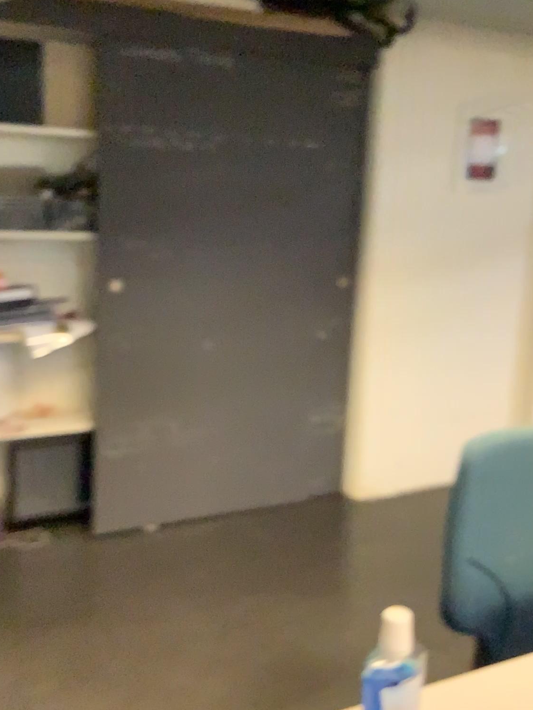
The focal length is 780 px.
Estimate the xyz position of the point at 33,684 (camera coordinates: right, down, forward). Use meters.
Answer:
(-0.68, 0.96, 2.30)

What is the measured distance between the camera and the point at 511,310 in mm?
4085

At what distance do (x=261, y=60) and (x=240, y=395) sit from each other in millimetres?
1441

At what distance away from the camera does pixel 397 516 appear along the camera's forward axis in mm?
3719

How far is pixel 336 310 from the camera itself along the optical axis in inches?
143

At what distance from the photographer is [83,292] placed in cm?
336

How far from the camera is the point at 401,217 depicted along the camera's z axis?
11.9ft

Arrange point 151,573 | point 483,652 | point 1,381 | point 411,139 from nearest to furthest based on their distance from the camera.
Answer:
1. point 483,652
2. point 151,573
3. point 1,381
4. point 411,139

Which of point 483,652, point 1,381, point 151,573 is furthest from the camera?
point 1,381

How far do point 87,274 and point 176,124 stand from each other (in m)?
0.76

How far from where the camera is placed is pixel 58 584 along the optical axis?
9.41ft

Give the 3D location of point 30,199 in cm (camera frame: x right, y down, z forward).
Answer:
(-94, -62, 306)

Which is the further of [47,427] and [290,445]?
[290,445]

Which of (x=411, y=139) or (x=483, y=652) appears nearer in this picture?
(x=483, y=652)

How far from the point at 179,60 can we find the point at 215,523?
1973mm

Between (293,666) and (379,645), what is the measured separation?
138 centimetres

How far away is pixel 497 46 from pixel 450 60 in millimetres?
286

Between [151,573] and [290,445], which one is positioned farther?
[290,445]

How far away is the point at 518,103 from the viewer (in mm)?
3821

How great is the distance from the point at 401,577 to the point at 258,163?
1790mm

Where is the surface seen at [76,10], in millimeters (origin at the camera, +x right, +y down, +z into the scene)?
(-694, -1258, 2775)

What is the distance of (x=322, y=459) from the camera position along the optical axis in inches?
149

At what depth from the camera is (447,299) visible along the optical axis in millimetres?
3867
